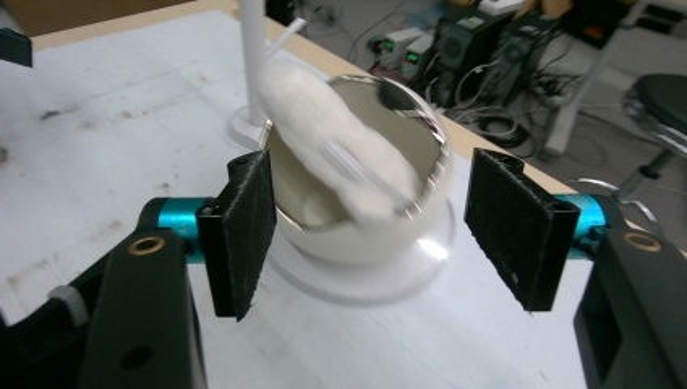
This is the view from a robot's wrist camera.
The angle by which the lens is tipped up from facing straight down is 42°.
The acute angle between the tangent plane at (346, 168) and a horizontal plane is 44°.
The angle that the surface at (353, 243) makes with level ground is 88°.
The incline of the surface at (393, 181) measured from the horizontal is 45°.
